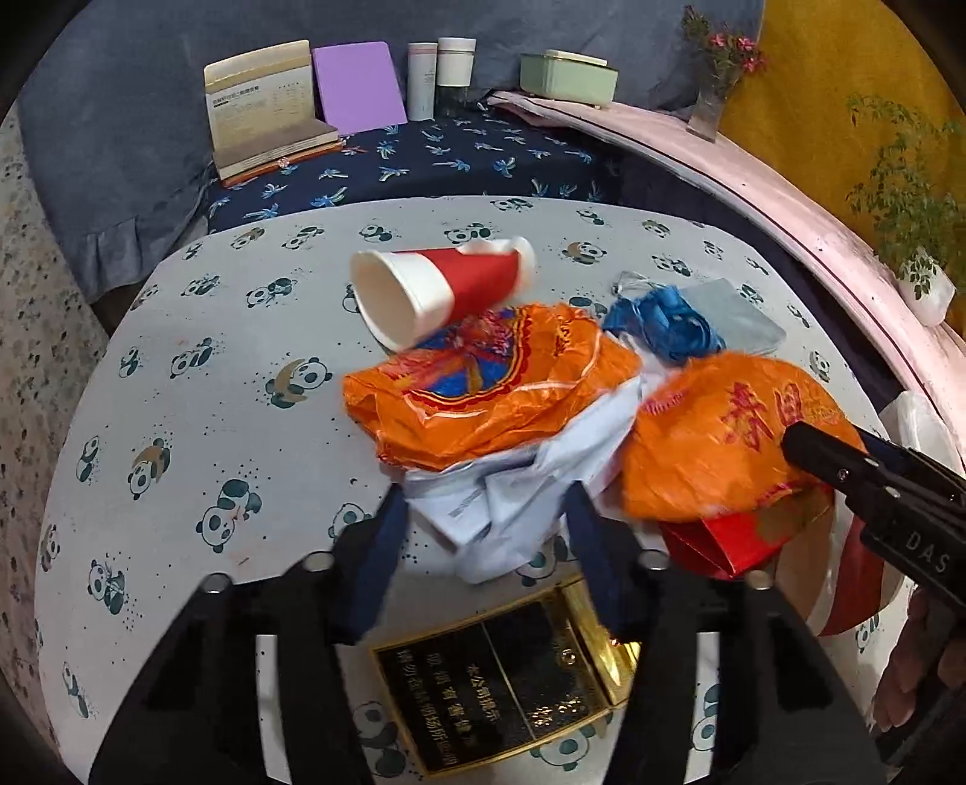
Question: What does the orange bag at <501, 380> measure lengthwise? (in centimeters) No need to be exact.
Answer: 12 cm end to end.

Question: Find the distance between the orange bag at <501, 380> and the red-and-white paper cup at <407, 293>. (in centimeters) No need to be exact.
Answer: I get 5 cm.

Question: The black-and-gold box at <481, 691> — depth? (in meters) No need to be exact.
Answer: Somewhere near 0.09 m.

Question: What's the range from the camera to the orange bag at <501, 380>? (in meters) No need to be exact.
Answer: Close to 0.16 m.

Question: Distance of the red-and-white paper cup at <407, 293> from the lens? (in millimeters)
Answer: Estimated at 144 mm.

